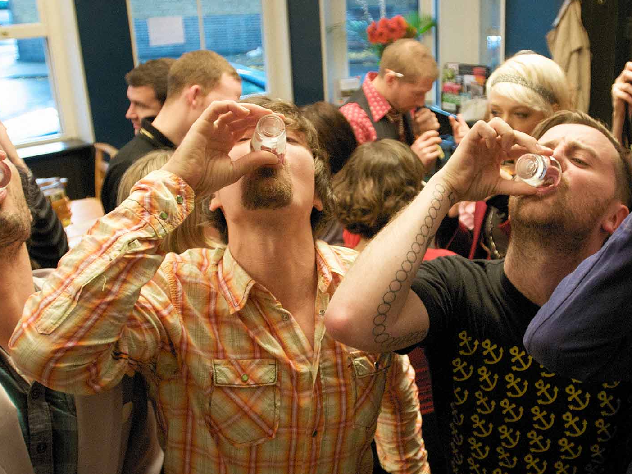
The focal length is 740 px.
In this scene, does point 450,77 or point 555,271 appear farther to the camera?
point 450,77

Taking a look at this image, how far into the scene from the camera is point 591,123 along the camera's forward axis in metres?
1.48

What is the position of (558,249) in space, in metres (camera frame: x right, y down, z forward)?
(0.45, 0.02, 1.35)

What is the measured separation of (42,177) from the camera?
5.66 meters

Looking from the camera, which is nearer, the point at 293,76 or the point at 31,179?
the point at 31,179

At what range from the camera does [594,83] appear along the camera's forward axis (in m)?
5.18

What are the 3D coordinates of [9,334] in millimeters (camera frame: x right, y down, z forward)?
(-563, 181, 1425)

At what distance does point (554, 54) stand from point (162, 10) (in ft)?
10.3

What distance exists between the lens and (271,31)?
6565 millimetres

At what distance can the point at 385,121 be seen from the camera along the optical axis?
343 cm

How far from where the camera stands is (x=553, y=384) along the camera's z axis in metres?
1.31

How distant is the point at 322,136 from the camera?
2702 mm

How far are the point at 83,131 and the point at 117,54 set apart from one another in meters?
0.64

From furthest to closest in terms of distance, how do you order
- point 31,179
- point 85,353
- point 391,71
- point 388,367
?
point 391,71 > point 31,179 > point 388,367 > point 85,353

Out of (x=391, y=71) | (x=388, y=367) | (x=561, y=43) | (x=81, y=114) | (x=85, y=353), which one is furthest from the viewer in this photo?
(x=81, y=114)

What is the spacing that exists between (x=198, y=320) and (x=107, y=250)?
23 cm

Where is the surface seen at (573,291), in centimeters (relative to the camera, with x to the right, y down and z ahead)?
(40, 8, 112)

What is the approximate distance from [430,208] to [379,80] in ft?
7.28

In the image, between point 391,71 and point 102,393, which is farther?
point 391,71

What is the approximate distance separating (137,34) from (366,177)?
14.5 ft

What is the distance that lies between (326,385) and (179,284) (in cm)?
33

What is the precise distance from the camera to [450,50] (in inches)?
265

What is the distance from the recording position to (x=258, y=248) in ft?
4.69
